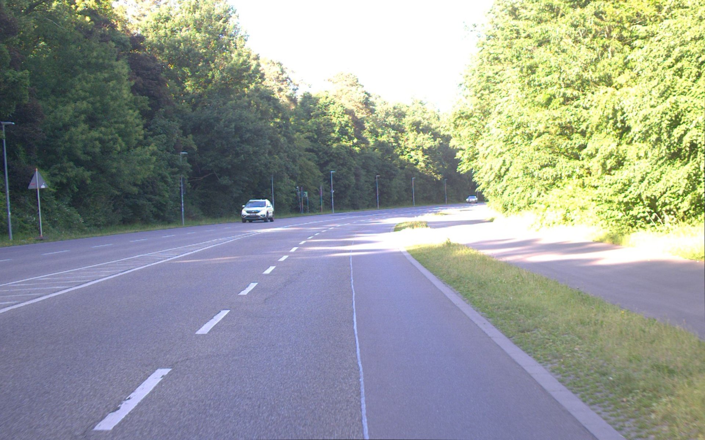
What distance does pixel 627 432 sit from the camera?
8.51 metres

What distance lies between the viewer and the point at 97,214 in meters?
71.6

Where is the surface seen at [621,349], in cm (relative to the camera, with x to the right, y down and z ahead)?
(267, 132, 1240)

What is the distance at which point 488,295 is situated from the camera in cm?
1976

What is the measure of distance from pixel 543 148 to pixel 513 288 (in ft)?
107

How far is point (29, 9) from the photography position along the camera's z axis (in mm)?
66059

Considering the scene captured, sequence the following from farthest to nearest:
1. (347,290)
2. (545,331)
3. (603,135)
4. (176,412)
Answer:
(603,135) > (347,290) > (545,331) > (176,412)

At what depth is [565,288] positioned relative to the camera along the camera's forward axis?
20028 millimetres

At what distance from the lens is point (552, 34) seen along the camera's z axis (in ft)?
171

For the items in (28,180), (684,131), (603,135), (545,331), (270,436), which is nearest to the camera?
(270,436)

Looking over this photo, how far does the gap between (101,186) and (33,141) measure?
35.1 ft

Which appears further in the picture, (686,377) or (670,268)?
(670,268)

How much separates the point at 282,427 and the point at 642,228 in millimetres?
28713

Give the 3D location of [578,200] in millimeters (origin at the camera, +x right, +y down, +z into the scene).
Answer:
(8635, -563, 47513)

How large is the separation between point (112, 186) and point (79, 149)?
4570 millimetres

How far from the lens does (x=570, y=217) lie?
4755 centimetres

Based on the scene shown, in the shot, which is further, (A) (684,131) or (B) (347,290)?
(A) (684,131)

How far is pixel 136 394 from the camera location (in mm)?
10036

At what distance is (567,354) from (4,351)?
5763 mm

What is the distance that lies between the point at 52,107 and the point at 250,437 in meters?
56.2

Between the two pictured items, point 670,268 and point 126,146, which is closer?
point 670,268

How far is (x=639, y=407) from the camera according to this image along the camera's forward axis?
9.45 metres

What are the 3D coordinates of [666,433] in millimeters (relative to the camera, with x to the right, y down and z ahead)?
(2125, 1454, 8437)
